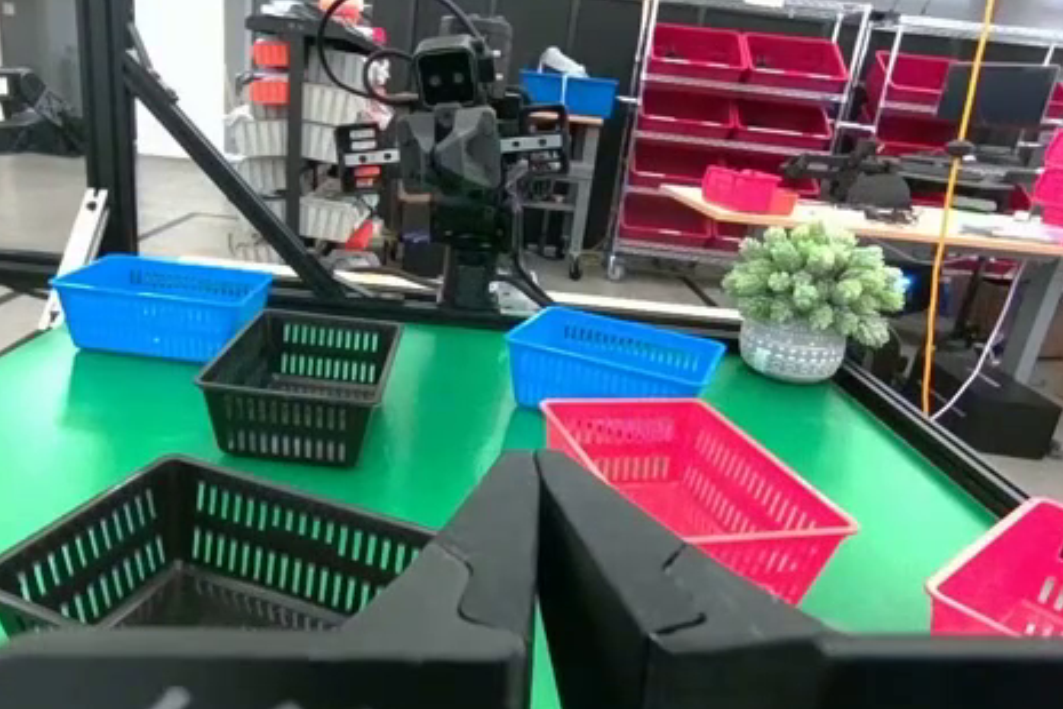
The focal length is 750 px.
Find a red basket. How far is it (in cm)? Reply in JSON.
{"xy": [661, 447], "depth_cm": 46.7}
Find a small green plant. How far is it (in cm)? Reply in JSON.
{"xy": [808, 280], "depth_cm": 62.6}
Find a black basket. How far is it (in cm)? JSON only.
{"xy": [305, 362], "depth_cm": 56.8}
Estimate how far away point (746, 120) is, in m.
3.94
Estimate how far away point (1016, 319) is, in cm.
274.4
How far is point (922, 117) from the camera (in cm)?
368.2
